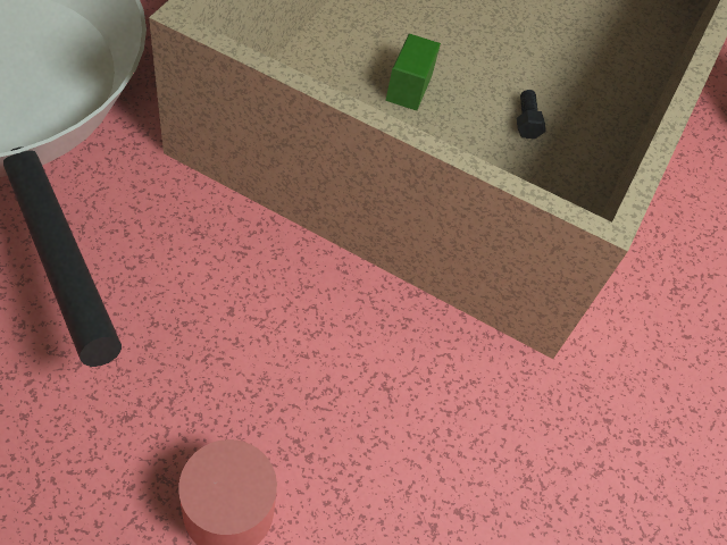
(1) How far back from the lens is the bolt at (x=529, y=117) (cm)? Answer in a sentence.
Solution: I'd estimate 62 cm.
(2) Depth-wise, the cylinder at (x=227, y=494) or the block at (x=412, y=72): which comes first? Answer in a sentence.
Solution: The closer one is the cylinder.
(3) Find the distance between the bolt at (x=529, y=117) and the cylinder at (x=227, y=494). Give it in cm. Tell me briefly.
Solution: Around 36 cm, point to point.
(4) Distance of point (x=624, y=24) from the lens (cm)? Tell me briefly.
Solution: 72 cm.
